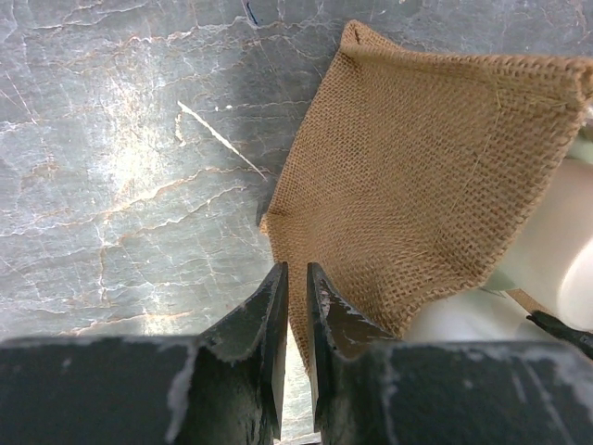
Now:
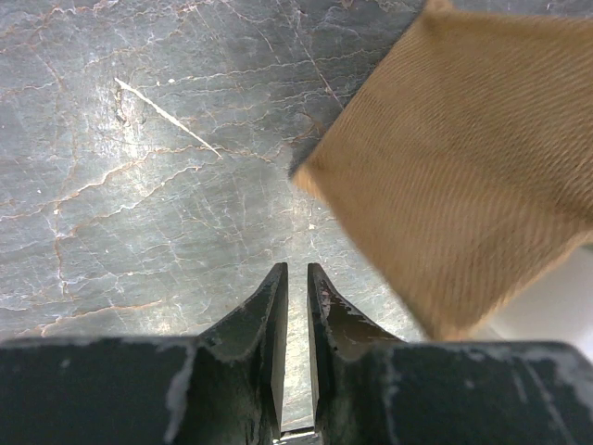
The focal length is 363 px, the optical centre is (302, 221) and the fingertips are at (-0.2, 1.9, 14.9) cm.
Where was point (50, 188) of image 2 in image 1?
[104, 199]
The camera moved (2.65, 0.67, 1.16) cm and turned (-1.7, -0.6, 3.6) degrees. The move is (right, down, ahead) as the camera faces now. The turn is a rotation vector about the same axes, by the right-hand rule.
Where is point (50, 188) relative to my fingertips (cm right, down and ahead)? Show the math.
Same point in image 1: (104, 199)
Lens distortion: small
Corrected for the turn = (104, 199) rotated by (1.7, 0.6, -3.6) degrees = (107, 201)
Parallax in x = 107 - 50 = 57 px
Pixels from centre = 107 - 302 = -195 px
Depth = (focal length × move right - pixels from centre × move ahead) / parallax = (363 × 2.65 - (-195) × 1.16) / 57 = (961.95 - (-226.2)) / 57 = 1188.15 / 57 = 20.8 cm
Right of the camera ≈ -14.6 cm
Down from the camera ≈ -1.9 cm
From the fingertips = (right, down, depth) - fingertips = (-14.6, -1.9, 20.8) - (-0.2, 1.9, 14.9) = (-14.4, -3.8, 5.9) cm
Between the fingers? no
